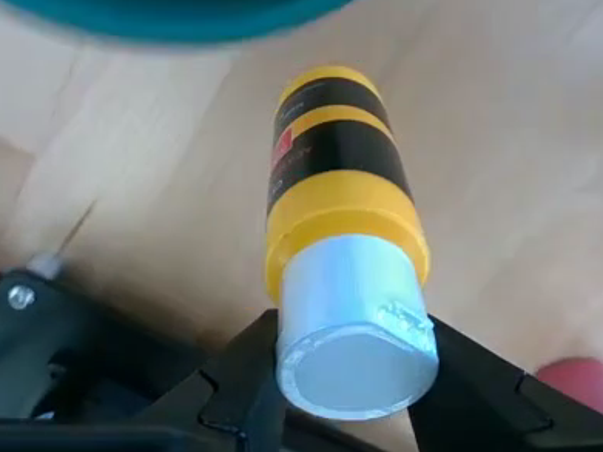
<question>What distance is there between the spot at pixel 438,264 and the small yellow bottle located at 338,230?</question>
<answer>Measured in 3D, the distance from the spot at pixel 438,264 to the small yellow bottle located at 338,230 is 13.8 cm.</answer>
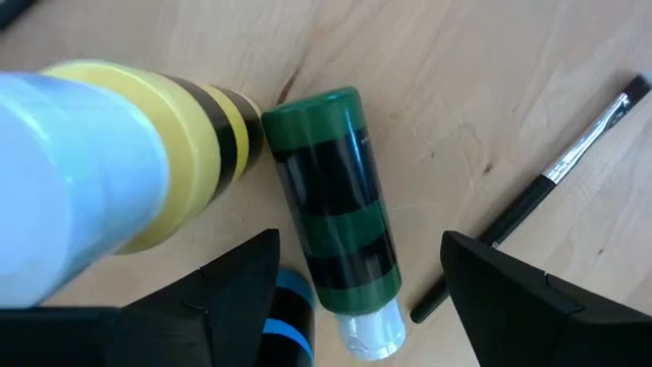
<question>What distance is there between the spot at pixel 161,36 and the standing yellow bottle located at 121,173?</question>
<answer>Measured in 3D, the distance from the spot at pixel 161,36 to the standing yellow bottle located at 121,173 is 9.8 cm.</answer>
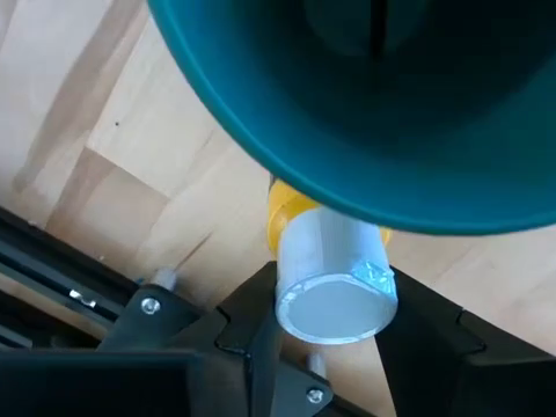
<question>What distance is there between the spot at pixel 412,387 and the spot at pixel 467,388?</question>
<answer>Measured in 3D, the distance from the spot at pixel 412,387 to the spot at pixel 467,388 is 2.1 cm.</answer>
